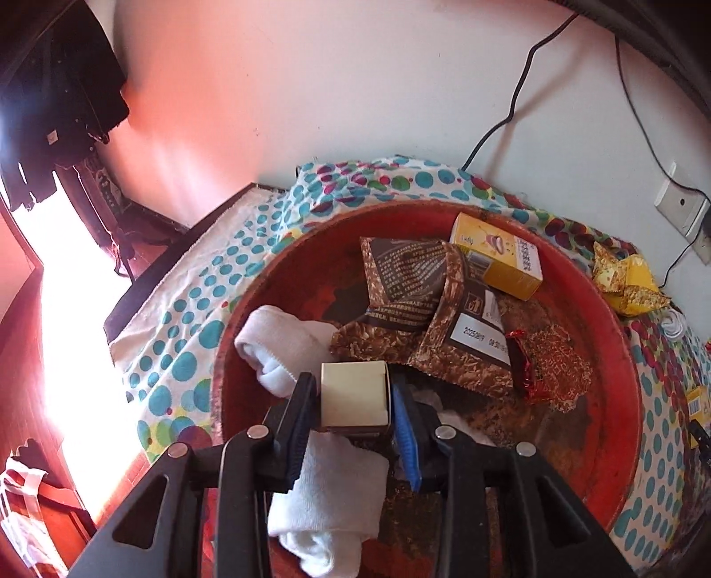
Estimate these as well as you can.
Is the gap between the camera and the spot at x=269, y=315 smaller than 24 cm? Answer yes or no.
Yes
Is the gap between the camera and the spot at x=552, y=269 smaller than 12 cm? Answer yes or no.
No
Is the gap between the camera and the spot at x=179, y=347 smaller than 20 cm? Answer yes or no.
No
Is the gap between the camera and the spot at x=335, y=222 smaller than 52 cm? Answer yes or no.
Yes
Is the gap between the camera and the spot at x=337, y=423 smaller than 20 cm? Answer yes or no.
Yes
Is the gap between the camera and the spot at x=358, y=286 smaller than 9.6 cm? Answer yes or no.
No
